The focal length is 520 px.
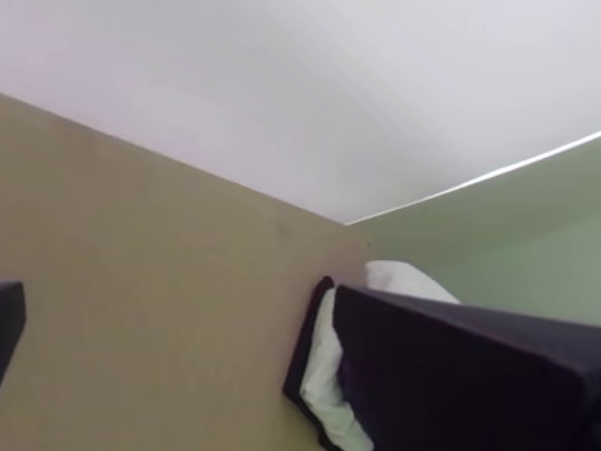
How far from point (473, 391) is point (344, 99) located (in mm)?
642

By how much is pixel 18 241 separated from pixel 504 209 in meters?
1.414

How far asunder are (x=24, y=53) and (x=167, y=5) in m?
0.156

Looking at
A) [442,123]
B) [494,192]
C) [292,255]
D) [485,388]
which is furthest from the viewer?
[494,192]

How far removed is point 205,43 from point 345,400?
0.420 m

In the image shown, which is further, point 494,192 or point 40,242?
point 494,192

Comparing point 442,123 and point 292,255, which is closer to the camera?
point 292,255

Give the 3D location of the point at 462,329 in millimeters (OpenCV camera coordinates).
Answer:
(25, 16, 75)

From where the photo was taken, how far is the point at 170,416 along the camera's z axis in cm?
41.0

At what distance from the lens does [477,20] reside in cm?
57.1

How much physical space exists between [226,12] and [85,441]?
1.318 feet

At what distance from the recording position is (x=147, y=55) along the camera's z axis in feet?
1.657

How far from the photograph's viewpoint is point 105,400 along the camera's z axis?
356 mm

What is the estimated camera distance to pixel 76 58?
1.569 ft

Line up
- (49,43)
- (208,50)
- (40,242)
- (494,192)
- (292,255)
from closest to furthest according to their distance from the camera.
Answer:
(40,242) → (49,43) → (208,50) → (292,255) → (494,192)

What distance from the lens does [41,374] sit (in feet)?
1.032

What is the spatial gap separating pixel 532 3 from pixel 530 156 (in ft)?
1.834

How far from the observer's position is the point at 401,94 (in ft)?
2.313

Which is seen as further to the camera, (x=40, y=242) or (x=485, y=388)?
(x=40, y=242)

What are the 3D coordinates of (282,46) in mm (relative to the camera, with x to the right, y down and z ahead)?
(-15, -194, 547)

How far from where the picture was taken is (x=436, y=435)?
0.261 feet

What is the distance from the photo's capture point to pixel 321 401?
0.547 metres

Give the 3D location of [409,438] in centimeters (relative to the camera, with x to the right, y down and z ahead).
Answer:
(2.1, 3.8, 8.8)
